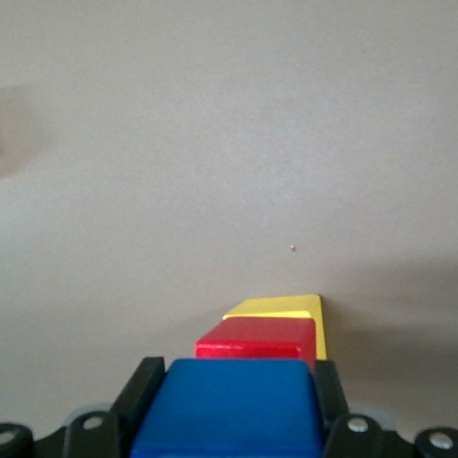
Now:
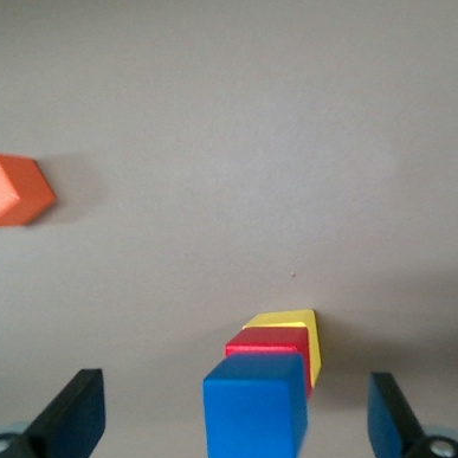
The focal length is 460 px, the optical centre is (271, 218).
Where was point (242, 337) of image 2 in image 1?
[222, 331]
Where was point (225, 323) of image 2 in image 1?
[202, 310]
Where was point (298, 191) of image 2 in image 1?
[303, 137]
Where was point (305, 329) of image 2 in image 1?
[311, 321]
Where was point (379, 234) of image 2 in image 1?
[409, 196]
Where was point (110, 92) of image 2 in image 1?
[59, 7]
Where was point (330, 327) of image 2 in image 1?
[341, 318]
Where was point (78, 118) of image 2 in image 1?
[17, 42]
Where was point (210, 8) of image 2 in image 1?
out of view
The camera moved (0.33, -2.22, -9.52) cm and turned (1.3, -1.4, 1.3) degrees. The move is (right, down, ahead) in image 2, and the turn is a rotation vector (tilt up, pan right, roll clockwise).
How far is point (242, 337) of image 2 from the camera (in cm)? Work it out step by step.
Same point in image 1: (222, 331)
Lens distortion: small
With the camera's turn undone = (222, 331) rotated by (-1.3, 1.4, -1.3) degrees = (236, 343)
Disparity in x = 236 - 242 = -6 px, too small to triangulate
Depth ≈ 31.8 cm
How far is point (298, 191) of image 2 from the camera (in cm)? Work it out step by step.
Same point in image 1: (303, 137)
Lens distortion: small
With the camera's turn undone = (303, 137) rotated by (-1.3, 1.4, -1.3) degrees = (312, 147)
Disparity in y = 147 - 191 = -44 px
Pixels from centre = 147 - 218 = -71 px
Depth = (focal length * move down - pixels from centre * move ahead) / disparity = (460 * (-2.22) - (-71) * (-9.52)) / (-44) = (-1021.2 - 675.92) / (-44) = -1697.12 / (-44) = 38.6 cm
